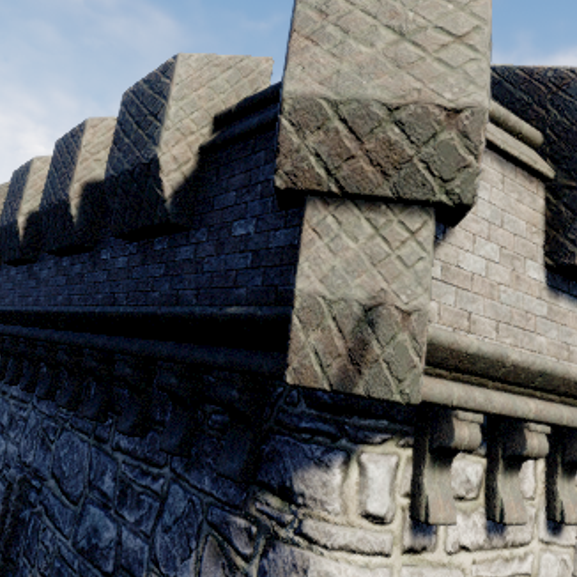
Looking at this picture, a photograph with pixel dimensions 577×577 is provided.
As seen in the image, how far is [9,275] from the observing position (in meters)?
10.6

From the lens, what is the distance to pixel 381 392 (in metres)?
3.98

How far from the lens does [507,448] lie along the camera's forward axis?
5.30 meters

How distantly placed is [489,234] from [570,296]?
4.40 ft

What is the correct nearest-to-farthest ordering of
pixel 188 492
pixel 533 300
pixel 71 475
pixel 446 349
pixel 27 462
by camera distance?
pixel 446 349
pixel 533 300
pixel 188 492
pixel 71 475
pixel 27 462

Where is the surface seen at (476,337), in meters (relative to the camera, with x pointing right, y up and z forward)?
(1.38, -0.33, 4.55)

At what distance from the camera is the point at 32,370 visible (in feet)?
30.6

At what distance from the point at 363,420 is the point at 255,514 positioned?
120 cm

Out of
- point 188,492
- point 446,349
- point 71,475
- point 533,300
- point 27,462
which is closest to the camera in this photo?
point 446,349

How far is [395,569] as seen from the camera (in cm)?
458

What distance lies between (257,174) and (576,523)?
4.39 metres

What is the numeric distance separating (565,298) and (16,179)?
891 centimetres

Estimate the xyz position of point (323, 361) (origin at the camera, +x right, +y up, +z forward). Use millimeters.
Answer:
(208, -469, 3992)

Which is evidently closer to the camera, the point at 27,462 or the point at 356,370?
the point at 356,370

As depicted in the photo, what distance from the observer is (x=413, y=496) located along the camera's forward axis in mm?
4707

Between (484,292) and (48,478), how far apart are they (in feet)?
21.6

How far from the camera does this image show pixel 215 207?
5.31m

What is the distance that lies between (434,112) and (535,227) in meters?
1.95

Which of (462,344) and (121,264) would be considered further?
(121,264)

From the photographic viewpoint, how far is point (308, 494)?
447 cm

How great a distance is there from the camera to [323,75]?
3.86m

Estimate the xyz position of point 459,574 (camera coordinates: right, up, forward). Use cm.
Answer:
(131, -223, 508)

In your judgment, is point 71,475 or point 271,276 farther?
point 71,475
